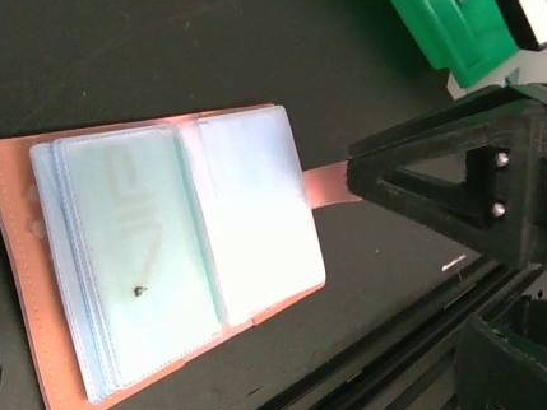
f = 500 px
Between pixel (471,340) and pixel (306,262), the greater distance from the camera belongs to pixel (306,262).
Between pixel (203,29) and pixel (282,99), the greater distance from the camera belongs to pixel (282,99).
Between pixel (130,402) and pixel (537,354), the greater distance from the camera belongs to pixel (130,402).
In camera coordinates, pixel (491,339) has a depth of 3in.
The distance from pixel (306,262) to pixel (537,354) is 7in.
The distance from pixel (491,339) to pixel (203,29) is 8in.
